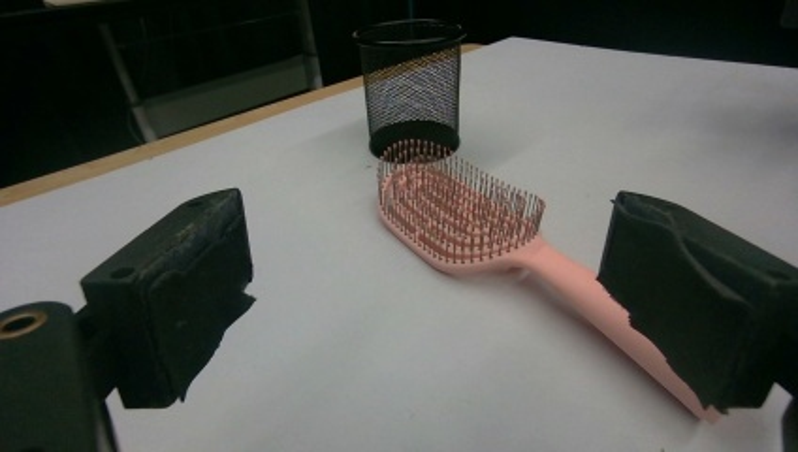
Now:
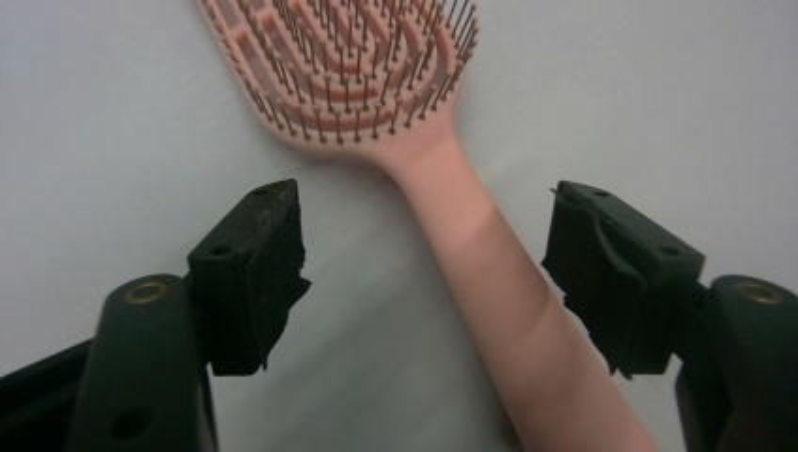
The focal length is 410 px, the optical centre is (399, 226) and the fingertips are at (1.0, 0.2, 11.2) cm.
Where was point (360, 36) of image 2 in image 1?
[481, 223]
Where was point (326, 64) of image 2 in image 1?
[469, 235]
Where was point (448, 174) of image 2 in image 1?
[555, 260]
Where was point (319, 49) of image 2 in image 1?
[462, 231]
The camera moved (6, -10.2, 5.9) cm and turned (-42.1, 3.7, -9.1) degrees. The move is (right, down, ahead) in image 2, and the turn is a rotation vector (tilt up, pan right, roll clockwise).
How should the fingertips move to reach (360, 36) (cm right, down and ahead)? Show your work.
Same point in image 1: (481, 223)
Lens distortion: small
Without the rotation = (481, 223) rotated by (42.1, -3.7, 9.1) degrees = (505, -127)
Shift in y = -127 − 36 = -163 px
Pixels from centre = -127 − 226 = -353 px
Depth = (focal length × move down − pixels from centre × move ahead) ÷ shift = (410 × (-10.2) − (-353) × 5.9) ÷ (-163) = (-4182 − (-2082.7)) ÷ (-163) = -2099.3 ÷ (-163) = 12.9 cm
Right of the camera = (x − centre x) × depth ÷ focal length = (360 − 399) × 12.9 ÷ 410 = -1.2 cm
Down from the camera = (y − centre y) × depth ÷ focal length = (36 − 226) × 12.9 ÷ 410 = -6.0 cm
From the fingertips = (right, down, depth) − fingertips = (-1.2, -6.0, 12.9) − (1.0, 0.2, 11.2) = (-2.2, -6.2, 1.7) cm
Would the fingertips close on that exact spot? no
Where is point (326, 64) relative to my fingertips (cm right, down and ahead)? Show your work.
Same point in image 1: (469, 235)
Lens distortion: small
Without the rotation = (469, 235) rotated by (42.1, -3.7, 9.1) degrees = (485, -110)
Shift in y = -110 − 64 = -174 px
Pixels from centre = -110 − 226 = -336 px
Depth = (focal length × move down − pixels from centre × move ahead) ÷ shift = (410 × (-10.2) − (-336) × 5.9) ÷ (-174) = (-4182 − (-1982.4)) ÷ (-174) = -2199.6 ÷ (-174) = 12.6 cm
Right of the camera = (x − centre x) × depth ÷ focal length = (326 − 399) × 12.6 ÷ 410 = -2.2 cm
Down from the camera = (y − centre y) × depth ÷ focal length = (64 − 226) × 12.6 ÷ 410 = -5.0 cm
From the fingertips = (right, down, depth) − fingertips = (-2.2, -5.0, 12.6) − (1.0, 0.2, 11.2) = (-3.2, -5.2, 1.4) cm
Would the fingertips close on that exact spot? no
